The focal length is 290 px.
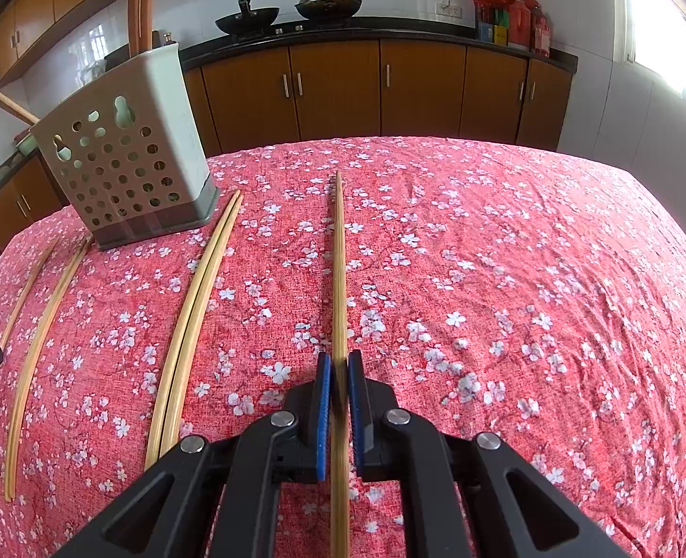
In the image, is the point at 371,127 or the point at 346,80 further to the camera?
the point at 371,127

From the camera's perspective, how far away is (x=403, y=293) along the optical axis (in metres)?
0.155

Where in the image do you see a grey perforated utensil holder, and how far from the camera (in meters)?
(132, 170), 0.160 meters

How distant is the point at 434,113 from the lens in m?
1.196

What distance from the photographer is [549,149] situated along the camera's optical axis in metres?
1.347

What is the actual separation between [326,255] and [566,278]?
0.539ft

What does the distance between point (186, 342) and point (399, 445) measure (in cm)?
11.9

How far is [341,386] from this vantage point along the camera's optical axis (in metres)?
0.113

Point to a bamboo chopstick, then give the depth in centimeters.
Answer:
(338, 265), 16.7 centimeters

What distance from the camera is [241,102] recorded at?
1045 mm

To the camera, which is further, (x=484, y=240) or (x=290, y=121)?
(x=290, y=121)

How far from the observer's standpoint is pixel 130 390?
11.9 cm

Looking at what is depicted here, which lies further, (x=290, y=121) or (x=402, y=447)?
(x=290, y=121)

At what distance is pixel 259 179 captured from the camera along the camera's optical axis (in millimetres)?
250

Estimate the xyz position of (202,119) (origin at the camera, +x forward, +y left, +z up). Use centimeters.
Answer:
(105.9, 62.2, 72.2)

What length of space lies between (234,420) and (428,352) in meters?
0.095

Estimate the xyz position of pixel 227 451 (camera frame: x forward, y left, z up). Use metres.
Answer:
(0.064, 0.031, -0.046)

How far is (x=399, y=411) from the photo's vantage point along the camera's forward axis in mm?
74

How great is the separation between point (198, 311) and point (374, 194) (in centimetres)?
15.4
